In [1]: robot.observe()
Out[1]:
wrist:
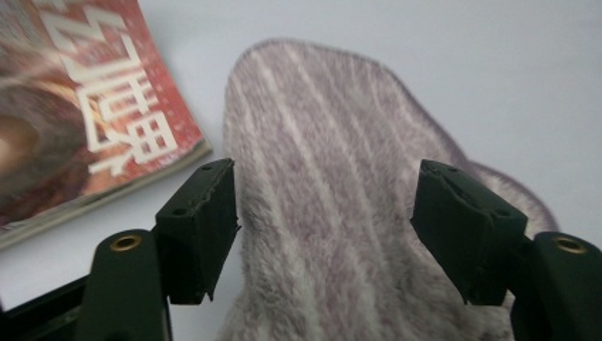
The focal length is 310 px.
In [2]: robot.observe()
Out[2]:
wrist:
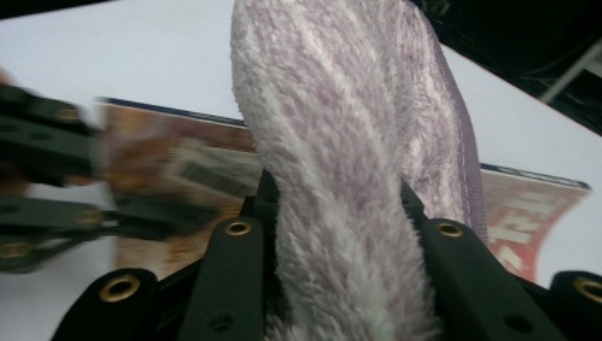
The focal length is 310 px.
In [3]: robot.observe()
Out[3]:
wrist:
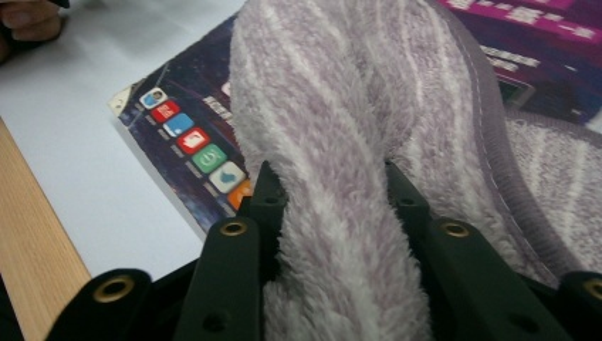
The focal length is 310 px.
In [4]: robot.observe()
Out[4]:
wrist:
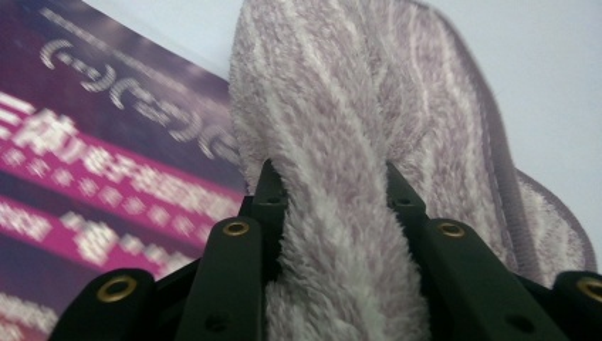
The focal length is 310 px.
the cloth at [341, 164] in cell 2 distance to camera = 73 millimetres.
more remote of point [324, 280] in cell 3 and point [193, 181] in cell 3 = Point [193, 181] in cell 3.
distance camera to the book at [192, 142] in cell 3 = 151 millimetres.
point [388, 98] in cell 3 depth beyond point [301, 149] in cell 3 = 35 millimetres.
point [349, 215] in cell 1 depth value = 105 millimetres.
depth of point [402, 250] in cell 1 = 105 millimetres.
